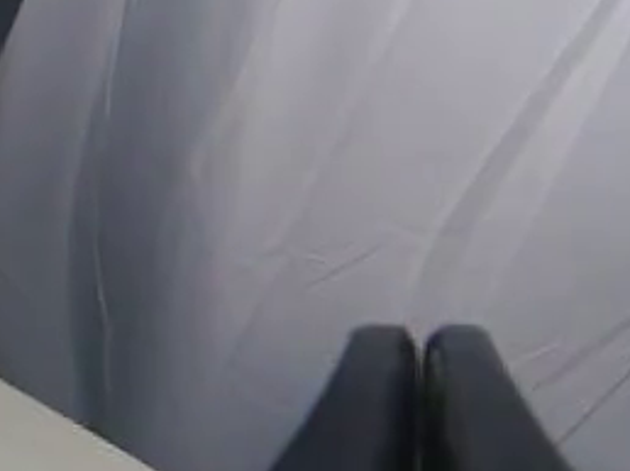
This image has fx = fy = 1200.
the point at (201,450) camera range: 0.93 meters
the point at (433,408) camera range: 0.10 meters
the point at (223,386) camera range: 0.91 meters
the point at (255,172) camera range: 0.87 meters
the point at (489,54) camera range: 0.80 meters
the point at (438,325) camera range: 0.85 meters
